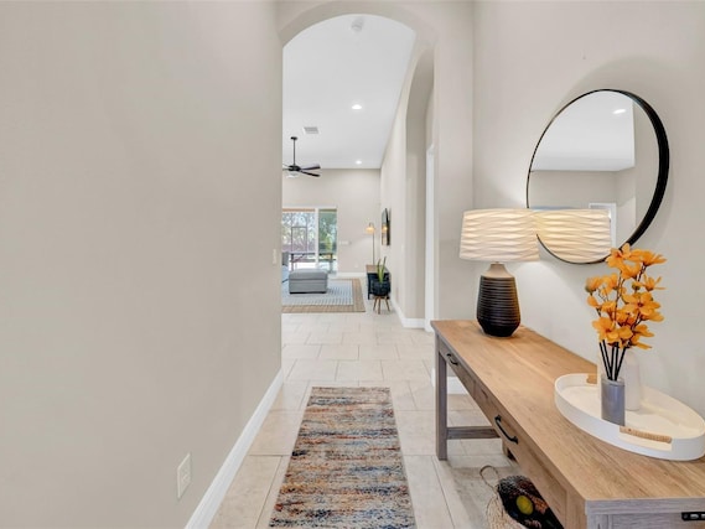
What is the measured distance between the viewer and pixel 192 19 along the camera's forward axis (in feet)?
4.62

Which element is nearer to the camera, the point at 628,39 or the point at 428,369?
the point at 628,39

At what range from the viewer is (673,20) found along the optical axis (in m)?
1.03

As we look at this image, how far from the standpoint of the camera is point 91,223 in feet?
2.89

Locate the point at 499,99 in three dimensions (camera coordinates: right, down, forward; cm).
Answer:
(99, -110, 229)

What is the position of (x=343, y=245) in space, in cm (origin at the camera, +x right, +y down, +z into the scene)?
(-25, -59, 1114)

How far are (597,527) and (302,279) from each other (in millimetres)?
7340

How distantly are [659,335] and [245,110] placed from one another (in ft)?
7.12

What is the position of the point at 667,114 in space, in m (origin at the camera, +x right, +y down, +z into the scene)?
(0.99, -0.47, 1.06)

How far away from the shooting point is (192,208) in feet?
4.65

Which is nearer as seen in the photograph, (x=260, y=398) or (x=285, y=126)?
(x=260, y=398)

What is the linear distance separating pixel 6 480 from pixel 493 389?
122cm

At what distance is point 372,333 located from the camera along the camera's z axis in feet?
15.1

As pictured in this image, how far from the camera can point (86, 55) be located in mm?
865

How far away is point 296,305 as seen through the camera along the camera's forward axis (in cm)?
660

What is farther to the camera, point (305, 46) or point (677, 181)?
point (305, 46)

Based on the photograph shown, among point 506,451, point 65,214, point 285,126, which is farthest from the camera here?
point 285,126

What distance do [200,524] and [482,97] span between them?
301 centimetres

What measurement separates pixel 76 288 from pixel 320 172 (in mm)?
10598

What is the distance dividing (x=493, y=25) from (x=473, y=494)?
2884 mm

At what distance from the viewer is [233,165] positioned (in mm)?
1868

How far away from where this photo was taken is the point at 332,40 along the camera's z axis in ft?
12.5

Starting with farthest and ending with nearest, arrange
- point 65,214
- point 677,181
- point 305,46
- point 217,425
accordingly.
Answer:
point 305,46, point 217,425, point 677,181, point 65,214
